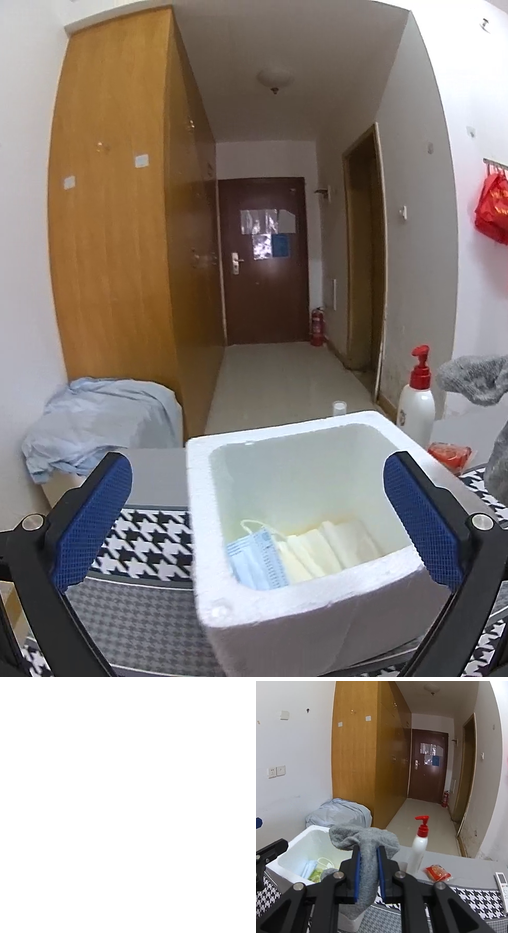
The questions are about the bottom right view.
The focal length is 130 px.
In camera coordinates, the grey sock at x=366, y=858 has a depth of 10.2 centimeters.
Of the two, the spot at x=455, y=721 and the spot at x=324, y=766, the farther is the spot at x=455, y=721.
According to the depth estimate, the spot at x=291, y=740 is 89.5 centimeters from the camera.
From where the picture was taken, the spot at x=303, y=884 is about 6.0 centimeters away.
